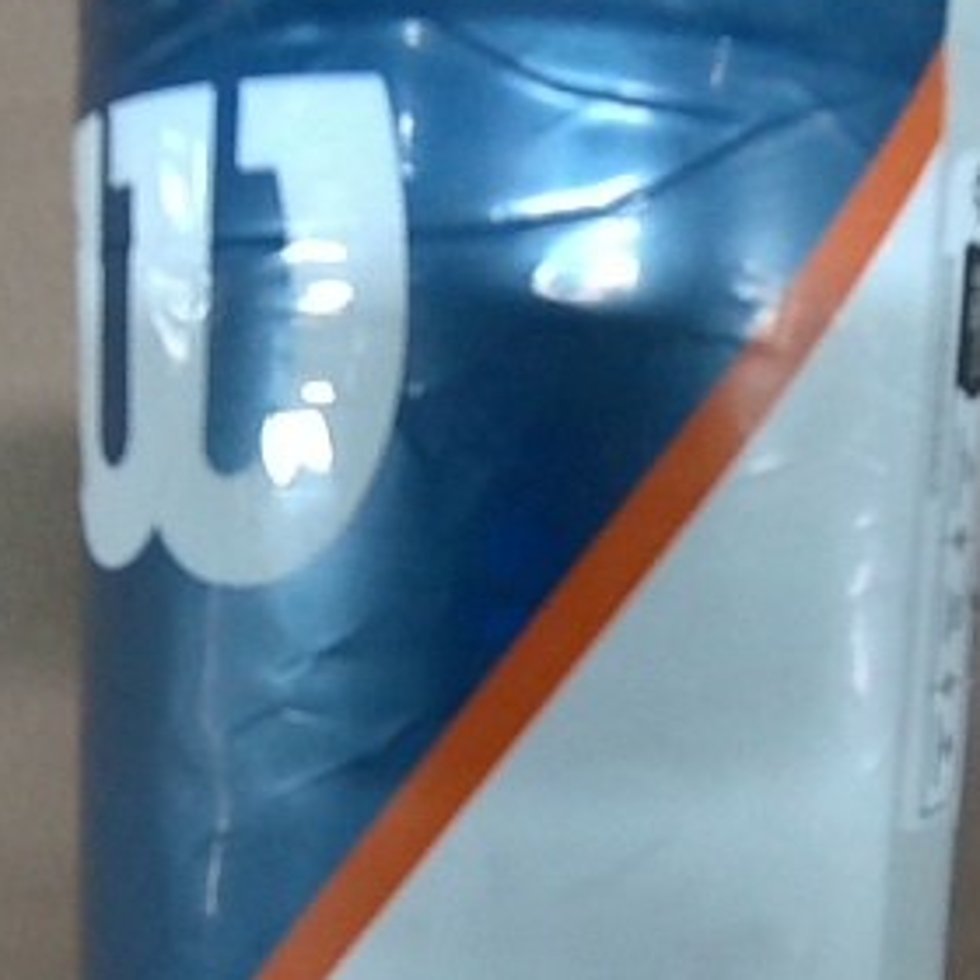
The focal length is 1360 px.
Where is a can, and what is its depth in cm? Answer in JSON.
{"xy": [547, 141], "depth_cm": 7.5}
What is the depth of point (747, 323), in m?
0.078
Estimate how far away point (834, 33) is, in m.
0.078
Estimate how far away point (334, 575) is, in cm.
7.8
